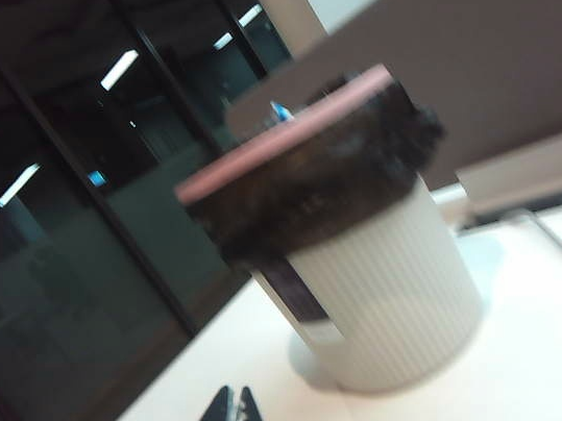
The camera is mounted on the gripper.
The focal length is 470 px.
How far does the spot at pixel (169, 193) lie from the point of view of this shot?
343 centimeters
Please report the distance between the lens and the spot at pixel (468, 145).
74 centimeters
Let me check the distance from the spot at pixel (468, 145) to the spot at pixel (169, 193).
290 centimeters
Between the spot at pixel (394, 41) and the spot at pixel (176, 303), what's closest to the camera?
The spot at pixel (394, 41)
